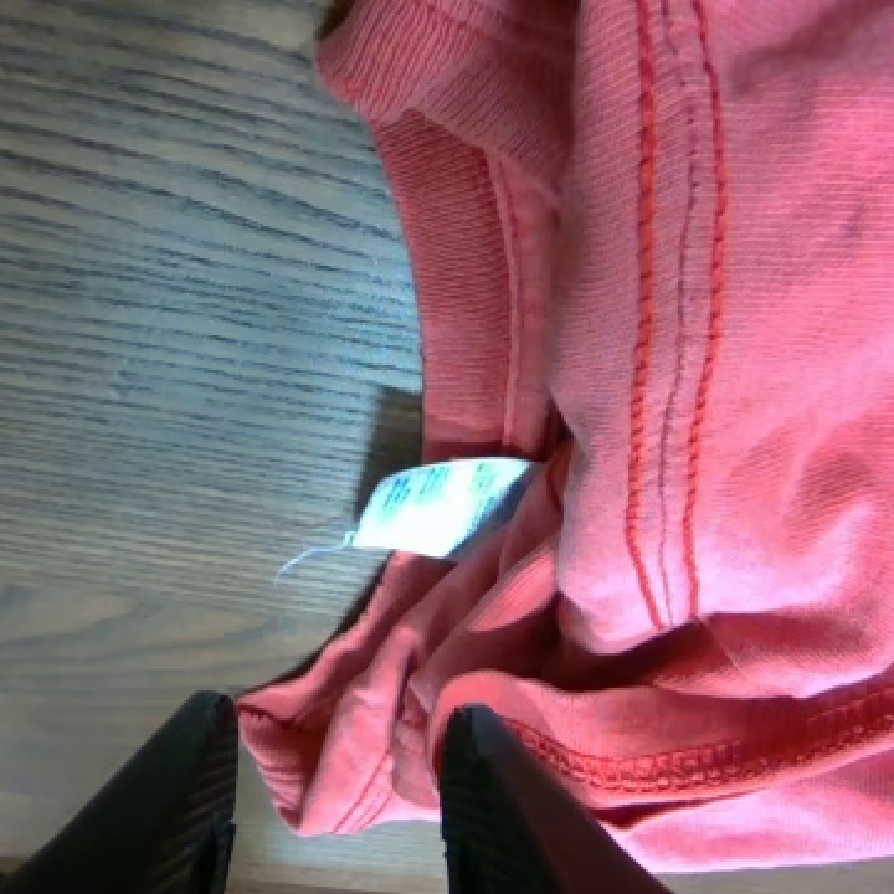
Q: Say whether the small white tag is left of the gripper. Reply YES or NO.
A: NO
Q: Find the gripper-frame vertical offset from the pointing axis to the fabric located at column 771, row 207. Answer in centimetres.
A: Move 5.7 centimeters up.
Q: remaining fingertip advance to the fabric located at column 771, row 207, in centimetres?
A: Still 2.2 centimeters.
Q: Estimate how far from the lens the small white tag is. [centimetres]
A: 15.4 centimeters.
